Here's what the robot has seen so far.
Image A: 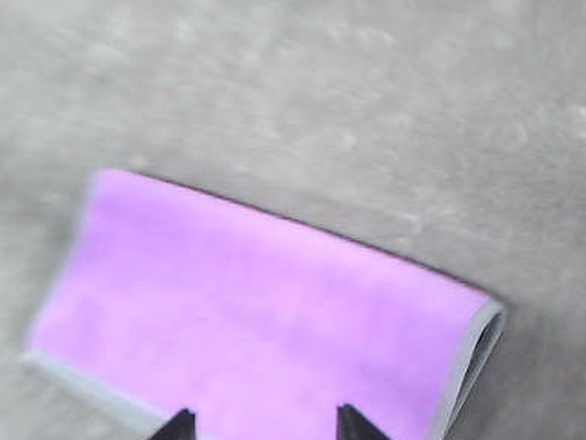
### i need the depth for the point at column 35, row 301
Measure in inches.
approx. 15.3 inches

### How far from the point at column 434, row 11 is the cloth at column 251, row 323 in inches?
approx. 7.6 inches

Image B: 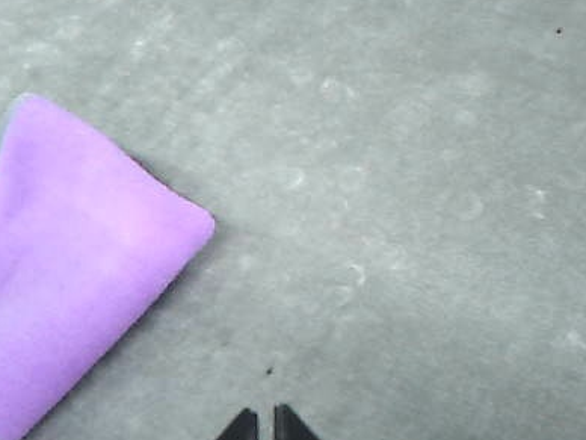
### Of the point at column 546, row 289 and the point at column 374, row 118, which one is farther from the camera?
the point at column 374, row 118

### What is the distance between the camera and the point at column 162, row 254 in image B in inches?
approx. 11.8 inches

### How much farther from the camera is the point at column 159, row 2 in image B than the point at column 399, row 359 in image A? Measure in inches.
6.0 inches

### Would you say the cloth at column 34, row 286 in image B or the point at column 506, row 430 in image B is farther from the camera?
the cloth at column 34, row 286 in image B

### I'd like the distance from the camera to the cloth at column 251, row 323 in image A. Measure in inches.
approx. 12.8 inches

